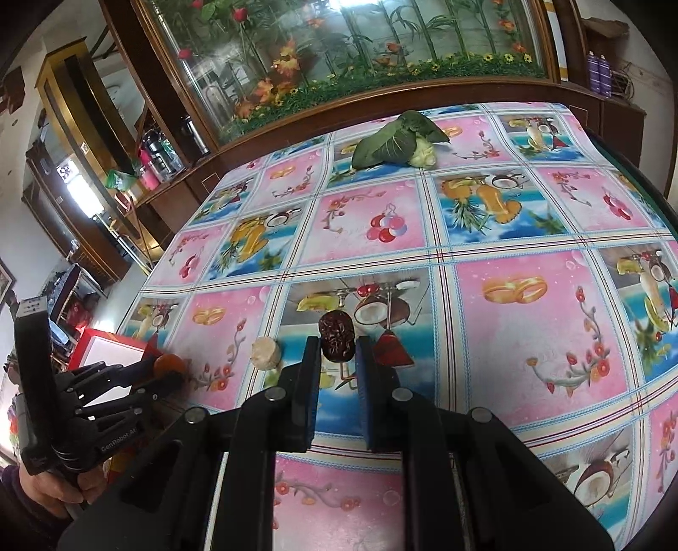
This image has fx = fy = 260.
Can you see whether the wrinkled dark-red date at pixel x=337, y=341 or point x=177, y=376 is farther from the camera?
point x=177, y=376
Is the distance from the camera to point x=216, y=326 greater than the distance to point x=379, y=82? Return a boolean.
false
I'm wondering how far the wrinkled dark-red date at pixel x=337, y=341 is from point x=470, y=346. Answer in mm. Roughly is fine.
88 mm
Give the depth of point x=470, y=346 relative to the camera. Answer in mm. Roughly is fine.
145 mm
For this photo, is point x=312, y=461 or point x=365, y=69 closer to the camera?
point x=312, y=461
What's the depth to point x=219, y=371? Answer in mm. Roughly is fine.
201 mm
